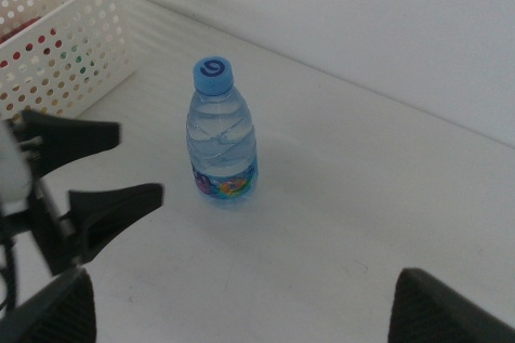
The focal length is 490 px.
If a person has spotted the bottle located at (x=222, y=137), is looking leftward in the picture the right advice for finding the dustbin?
Yes

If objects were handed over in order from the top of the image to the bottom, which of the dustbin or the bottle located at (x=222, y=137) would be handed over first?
The dustbin

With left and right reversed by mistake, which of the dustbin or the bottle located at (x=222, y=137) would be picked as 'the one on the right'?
The dustbin

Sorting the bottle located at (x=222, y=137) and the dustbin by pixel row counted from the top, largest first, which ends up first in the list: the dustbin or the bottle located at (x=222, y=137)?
The bottle

